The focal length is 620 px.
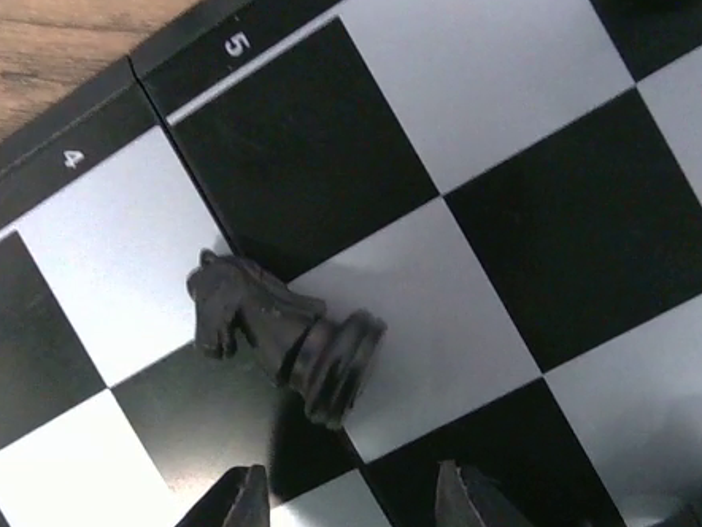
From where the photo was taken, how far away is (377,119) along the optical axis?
0.095 metres

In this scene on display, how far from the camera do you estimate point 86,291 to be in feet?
0.342

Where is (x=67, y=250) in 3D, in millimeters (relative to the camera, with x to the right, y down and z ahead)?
(-48, -2, 104)

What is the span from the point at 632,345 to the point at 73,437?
94mm

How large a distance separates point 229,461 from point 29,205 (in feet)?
0.181

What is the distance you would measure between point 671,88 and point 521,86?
0.021m

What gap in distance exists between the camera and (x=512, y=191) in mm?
93

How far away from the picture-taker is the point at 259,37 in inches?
3.80

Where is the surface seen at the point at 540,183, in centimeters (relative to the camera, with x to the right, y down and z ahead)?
(2.8, -1.2, 9.3)

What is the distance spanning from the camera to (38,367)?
0.107 m

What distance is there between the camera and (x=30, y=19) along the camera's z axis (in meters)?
0.118

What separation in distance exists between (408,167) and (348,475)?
0.166 ft

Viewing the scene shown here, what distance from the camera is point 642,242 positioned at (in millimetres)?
91

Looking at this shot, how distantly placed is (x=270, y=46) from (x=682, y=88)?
0.199 feet

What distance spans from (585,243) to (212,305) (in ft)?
0.191

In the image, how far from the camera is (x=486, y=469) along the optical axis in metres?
0.098

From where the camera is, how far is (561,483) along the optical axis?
0.096 m

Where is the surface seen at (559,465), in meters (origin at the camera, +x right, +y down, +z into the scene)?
(0.033, 0.032, 0.096)
